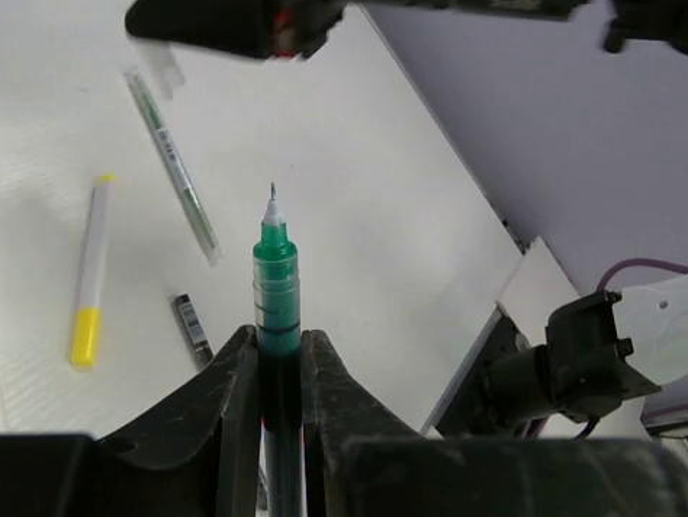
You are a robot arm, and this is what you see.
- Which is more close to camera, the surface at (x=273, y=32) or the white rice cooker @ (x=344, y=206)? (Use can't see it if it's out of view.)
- can't see it
- How much distance separates the camera from the green pen @ (x=277, y=276)? (Use can't see it if it's out of view.)
- 118mm.
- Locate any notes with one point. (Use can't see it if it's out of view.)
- can't see it
